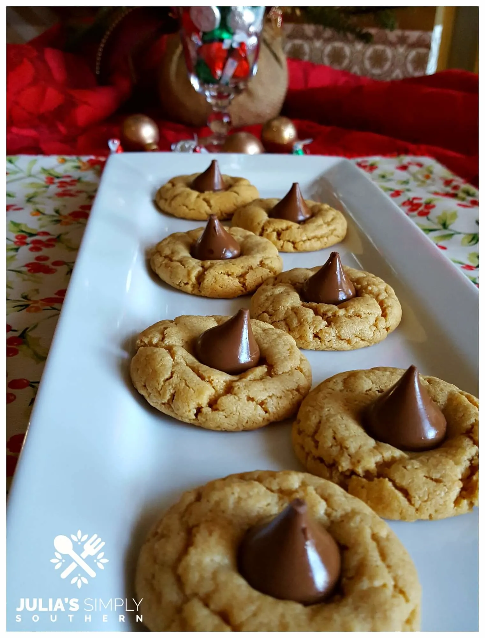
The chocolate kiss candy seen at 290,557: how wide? 23 mm
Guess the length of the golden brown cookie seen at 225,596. 65 mm
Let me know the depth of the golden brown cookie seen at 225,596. 195 mm
